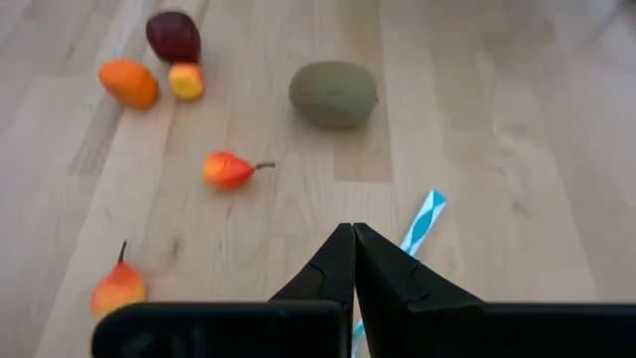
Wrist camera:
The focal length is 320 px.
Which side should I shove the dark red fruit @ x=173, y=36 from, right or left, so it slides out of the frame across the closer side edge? Right
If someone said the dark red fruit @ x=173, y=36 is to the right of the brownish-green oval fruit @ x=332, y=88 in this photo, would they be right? No
